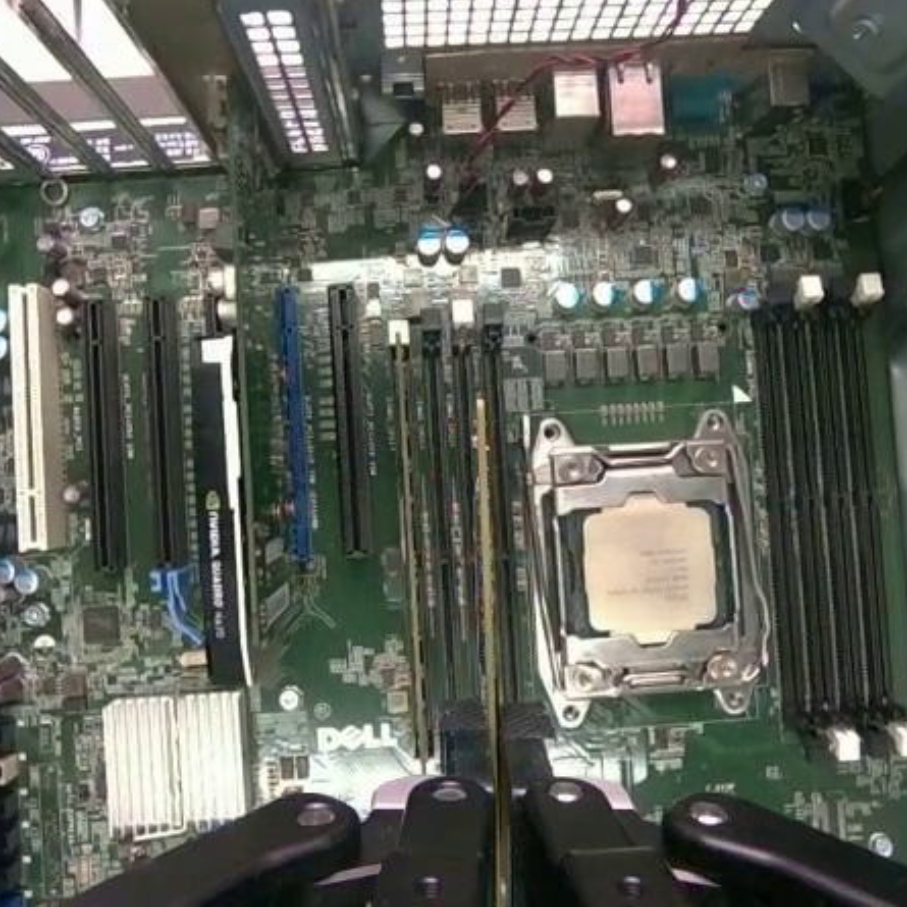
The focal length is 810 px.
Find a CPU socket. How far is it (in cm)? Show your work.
Location: (649, 573)
Edge pixels: (642, 444), (655, 694)
Size in the image = sqrt((655 - 642)**2 + (694 - 444)**2) = 250 px
Actual size ~ 8.3 cm
Depth = focal length * actual size / size in the image = 810 * 8.3 / 250 = 26.9 cm
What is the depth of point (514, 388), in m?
0.276
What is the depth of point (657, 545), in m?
0.268
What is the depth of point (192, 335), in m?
0.273
